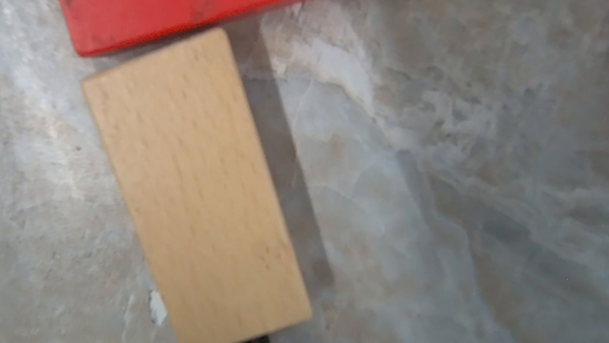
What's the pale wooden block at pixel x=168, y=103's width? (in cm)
About 2.8 cm across.
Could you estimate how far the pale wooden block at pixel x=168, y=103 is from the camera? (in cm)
The pale wooden block at pixel x=168, y=103 sits about 7.4 cm away.
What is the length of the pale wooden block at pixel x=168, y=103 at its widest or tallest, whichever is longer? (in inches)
Around 2.3 in, longest side.
